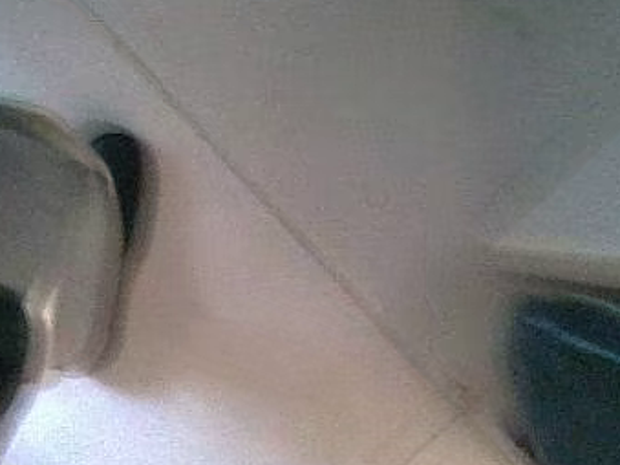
Q: Could you tell me how far apart point x=352, y=337 and point x=253, y=240 really are? Give it in inches. A rough figure will do. Format: JSON
A: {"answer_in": 5}
Q: Check whether the distance from the camera to point x=320, y=308 exceeds 12 inches. Format: JSON
A: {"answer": true}
Q: Depth estimate for point x=220, y=143, please. Give it in inches. A rough figure will do. Format: JSON
A: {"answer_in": 24}
Q: How far into the scene is point x=317, y=297, counting from the camera? Give it in inches. A rough figure will do. Format: JSON
A: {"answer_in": 25}
Q: Depth of point x=253, y=240 from the viewer? Give it in inches. A rough figure will do. Format: JSON
A: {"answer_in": 25}
Q: In the actual world, point x=220, y=143 is how far from point x=320, y=308? Give it in inches. A rough figure will do. Format: JSON
A: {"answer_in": 6}
Q: Camera-to-point x=300, y=317 range? Give it in inches. A rough figure will do. Format: JSON
A: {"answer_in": 25}
Q: i need the depth for point x=434, y=387
Give it in inches. A rough figure will do. Format: JSON
A: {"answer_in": 26}
